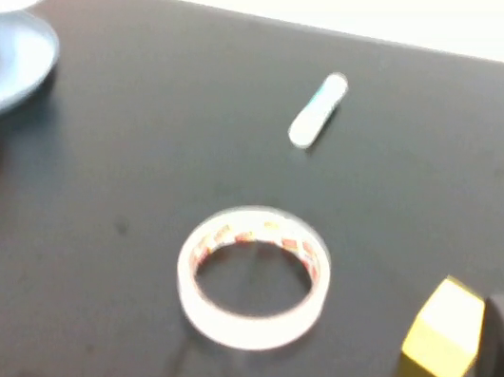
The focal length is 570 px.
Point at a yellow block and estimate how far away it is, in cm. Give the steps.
Position in the image: (441, 341)
Edges: (423, 369), (475, 296)
Apparent span = √((475 - 423)² + (369 - 296)²) = 90 px
Actual span ≈ 5.0 cm
Distance from the camera = focal length · actual span / apparent span = 570 · 5.0 / 90 = 31.7 cm
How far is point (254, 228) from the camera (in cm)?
37.7
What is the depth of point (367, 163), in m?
0.462
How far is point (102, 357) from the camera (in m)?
0.303
